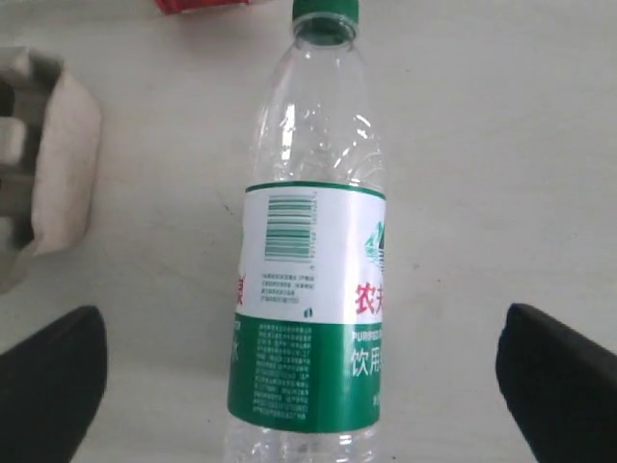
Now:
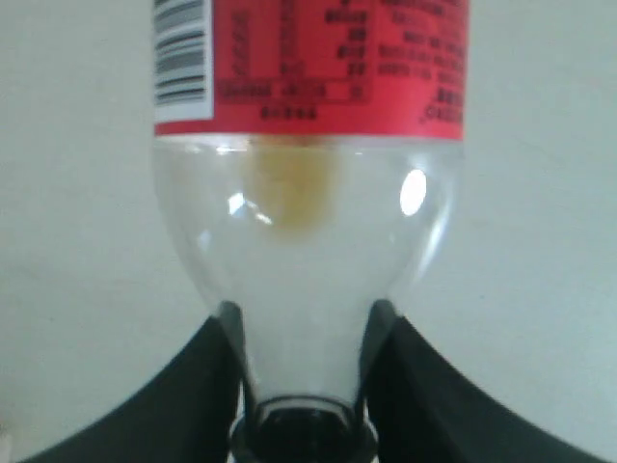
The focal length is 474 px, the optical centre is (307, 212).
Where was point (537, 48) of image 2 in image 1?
out of view
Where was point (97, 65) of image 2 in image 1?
out of view
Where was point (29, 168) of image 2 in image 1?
out of view
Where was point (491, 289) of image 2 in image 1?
out of view
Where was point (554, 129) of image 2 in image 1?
out of view
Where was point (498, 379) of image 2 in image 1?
[557, 34]
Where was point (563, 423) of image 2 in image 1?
out of view
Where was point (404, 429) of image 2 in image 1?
on the gripper
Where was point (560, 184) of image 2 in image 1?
out of view
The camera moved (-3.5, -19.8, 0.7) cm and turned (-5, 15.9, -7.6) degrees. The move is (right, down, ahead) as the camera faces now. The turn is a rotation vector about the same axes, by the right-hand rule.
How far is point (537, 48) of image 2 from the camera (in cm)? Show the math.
Match in image 1: out of view, so can't triangulate
Estimated depth ≈ 27.6 cm
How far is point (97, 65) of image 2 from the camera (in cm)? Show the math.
Match in image 1: out of view, so can't triangulate
Estimated depth ≈ 22.8 cm
